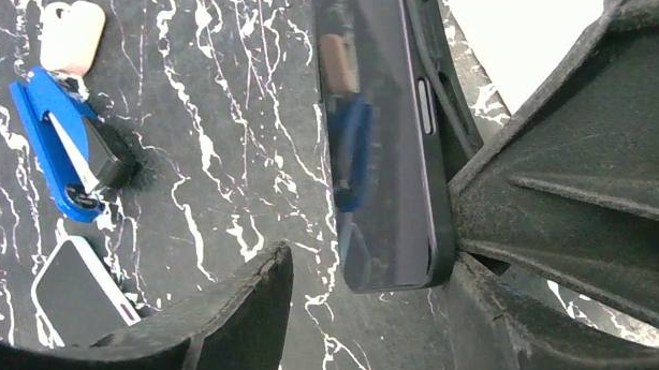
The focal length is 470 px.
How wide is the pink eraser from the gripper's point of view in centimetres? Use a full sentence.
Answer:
In reality, the pink eraser is 4.8 centimeters wide.
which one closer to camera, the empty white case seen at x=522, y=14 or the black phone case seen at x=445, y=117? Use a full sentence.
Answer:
The nearer to the camera, of the empty white case seen at x=522, y=14 and the black phone case seen at x=445, y=117, is the black phone case.
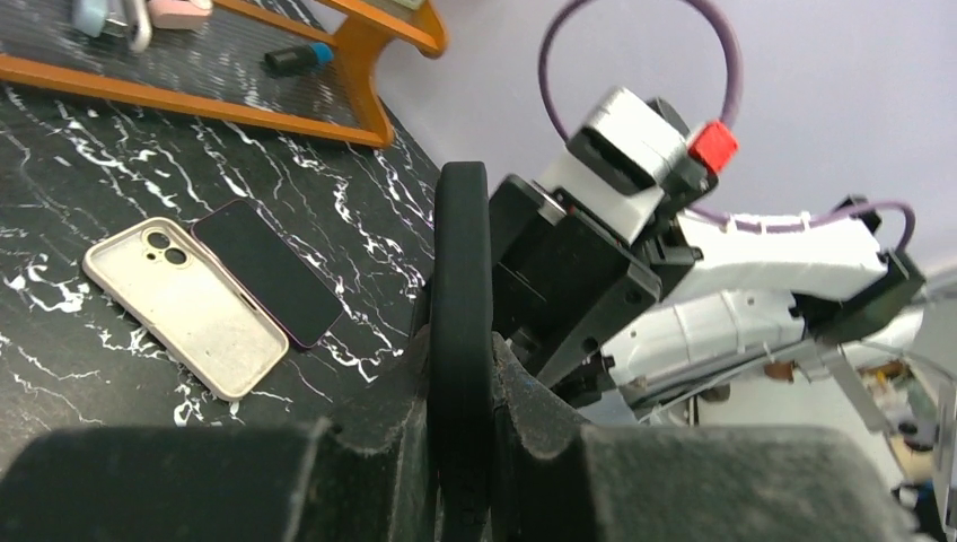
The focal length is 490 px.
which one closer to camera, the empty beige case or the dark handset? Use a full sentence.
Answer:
The nearer to the camera, of the empty beige case and the dark handset, is the empty beige case.
